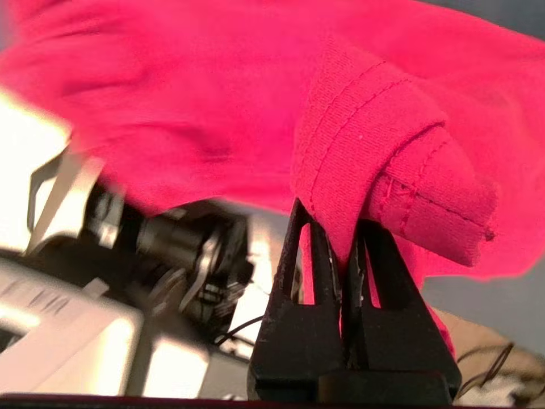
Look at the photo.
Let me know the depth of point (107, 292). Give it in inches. 16.4
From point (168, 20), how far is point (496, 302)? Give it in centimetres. 32.0
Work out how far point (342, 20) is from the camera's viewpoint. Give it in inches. 9.0
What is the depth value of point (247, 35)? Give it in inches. 9.7
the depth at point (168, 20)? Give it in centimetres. 25.2
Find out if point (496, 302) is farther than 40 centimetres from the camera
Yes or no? No
